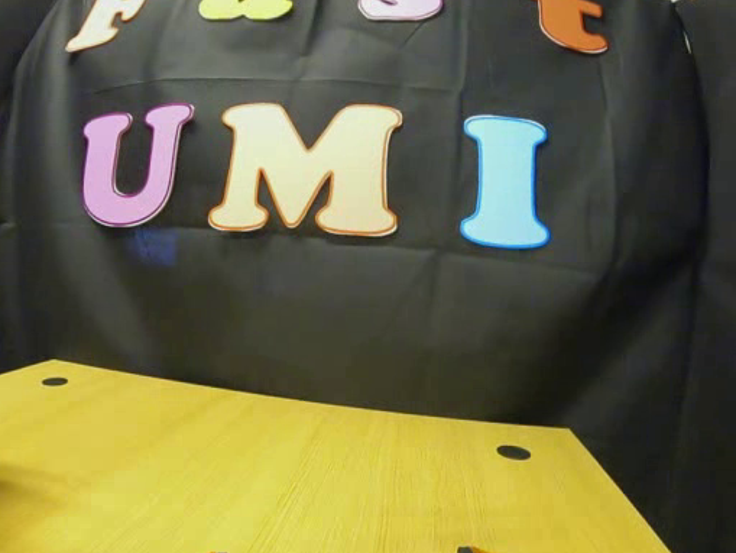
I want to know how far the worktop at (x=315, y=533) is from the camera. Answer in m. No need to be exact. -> About 0.38 m.
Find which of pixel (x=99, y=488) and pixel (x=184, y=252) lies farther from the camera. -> Pixel (x=184, y=252).
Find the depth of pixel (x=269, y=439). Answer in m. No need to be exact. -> About 0.63 m.
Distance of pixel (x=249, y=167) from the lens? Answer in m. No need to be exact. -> About 0.92 m.
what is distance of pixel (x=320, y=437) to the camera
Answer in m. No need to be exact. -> About 0.66 m.
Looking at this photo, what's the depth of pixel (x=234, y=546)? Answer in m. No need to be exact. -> About 0.34 m.
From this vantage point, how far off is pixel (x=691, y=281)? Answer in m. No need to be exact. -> About 0.82 m.
